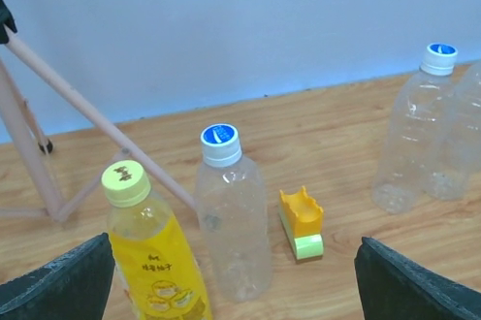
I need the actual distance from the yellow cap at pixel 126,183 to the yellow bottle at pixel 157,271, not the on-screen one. 8.1 centimeters
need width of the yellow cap 3.0 centimeters
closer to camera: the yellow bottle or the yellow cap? the yellow cap
